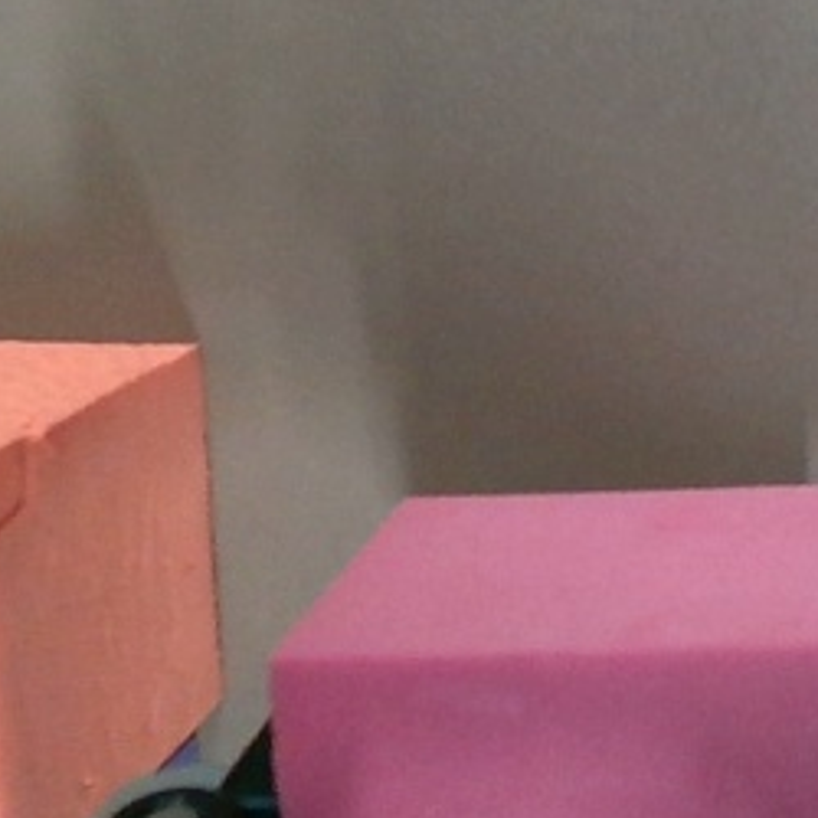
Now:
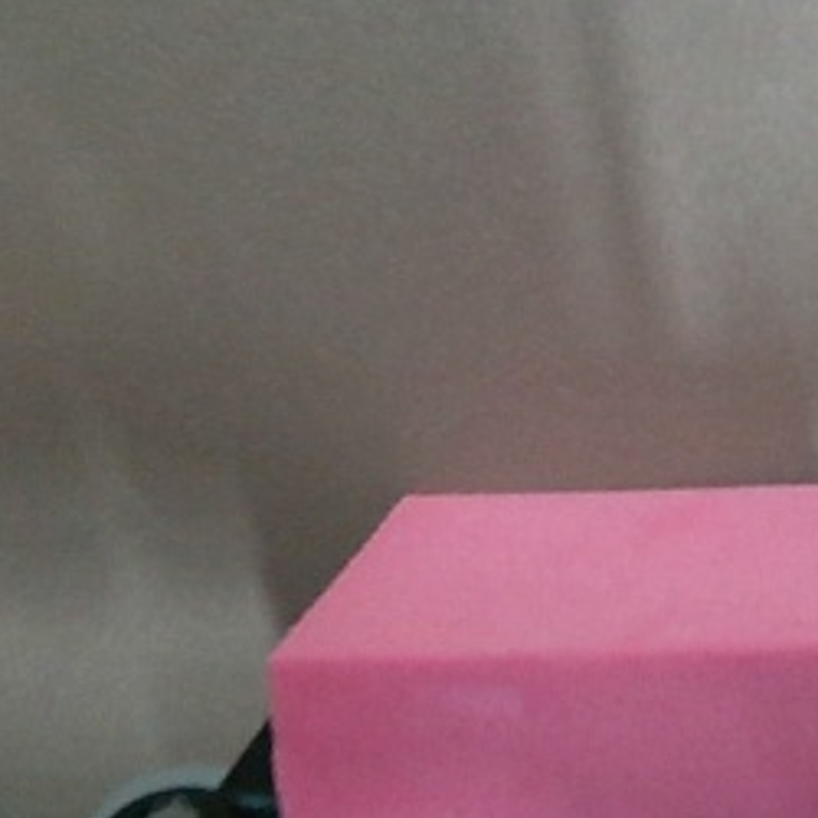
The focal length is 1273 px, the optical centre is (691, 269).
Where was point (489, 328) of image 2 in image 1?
out of view
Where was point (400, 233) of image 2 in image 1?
hidden
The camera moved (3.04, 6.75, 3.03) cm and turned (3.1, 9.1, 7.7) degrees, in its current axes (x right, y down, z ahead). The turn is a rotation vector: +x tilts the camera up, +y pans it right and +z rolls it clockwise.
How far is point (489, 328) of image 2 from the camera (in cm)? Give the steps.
In image 1: out of view, so can't triangulate
Depth by eye ≈ 17.0 cm
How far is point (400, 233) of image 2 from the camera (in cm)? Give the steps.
In image 1: hidden, so can't triangulate
Depth by eye ≈ 16.7 cm
